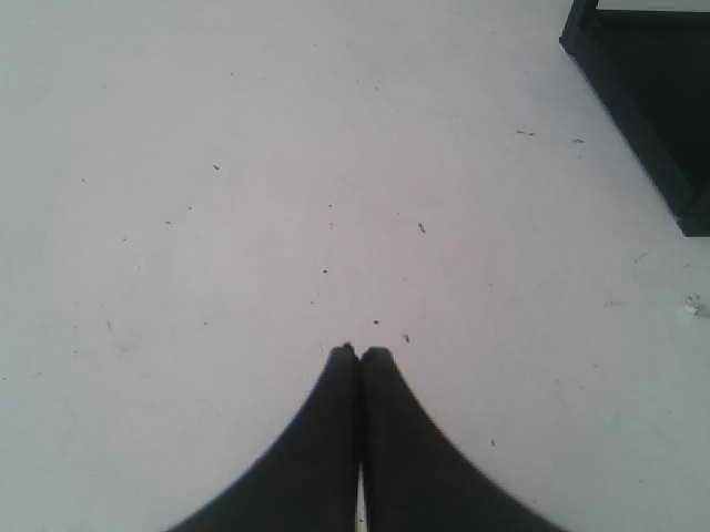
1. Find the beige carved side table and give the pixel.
I can't see the beige carved side table here.
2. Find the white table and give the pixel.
[223, 222]
